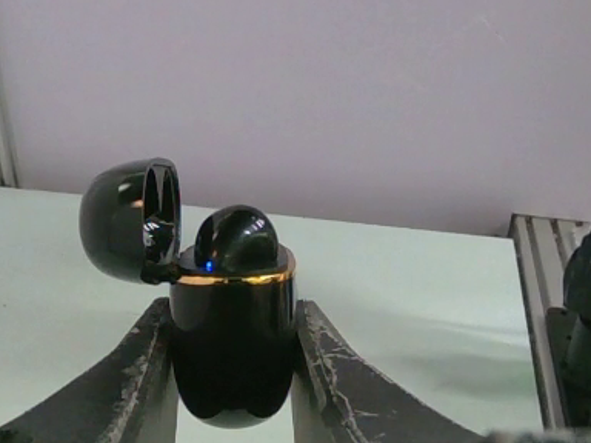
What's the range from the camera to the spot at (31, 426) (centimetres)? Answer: 7.4cm.
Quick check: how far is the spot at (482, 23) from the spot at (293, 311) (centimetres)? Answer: 71.6cm.
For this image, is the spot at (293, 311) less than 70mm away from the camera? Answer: No.
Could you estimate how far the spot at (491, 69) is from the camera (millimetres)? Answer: 781mm.
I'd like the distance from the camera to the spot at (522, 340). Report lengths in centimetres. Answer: 64.0cm.
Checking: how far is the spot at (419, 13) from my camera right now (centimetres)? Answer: 76.7cm.
